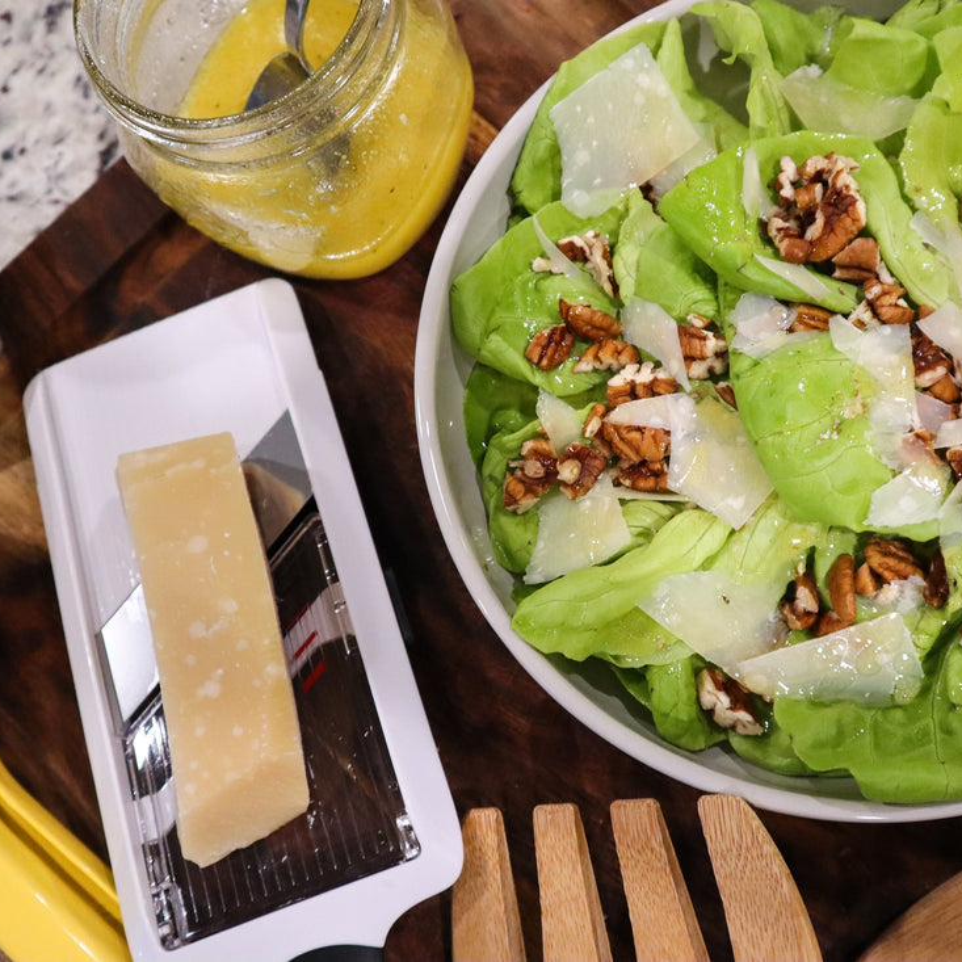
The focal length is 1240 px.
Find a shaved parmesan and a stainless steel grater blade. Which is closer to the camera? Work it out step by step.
Shaved parmesan: pixel (841, 666), depth: about 34.7 cm
Stainless steel grater blade: pixel (331, 742), depth: about 40.5 cm
Comparison: 34.7 < 40.5
Closer: shaved parmesan
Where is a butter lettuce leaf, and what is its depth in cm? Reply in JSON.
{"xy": [750, 243], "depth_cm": 35.2}
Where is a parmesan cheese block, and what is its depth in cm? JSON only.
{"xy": [213, 645], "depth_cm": 39.5}
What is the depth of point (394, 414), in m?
0.42
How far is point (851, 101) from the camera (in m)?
0.37
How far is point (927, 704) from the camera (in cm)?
35.2
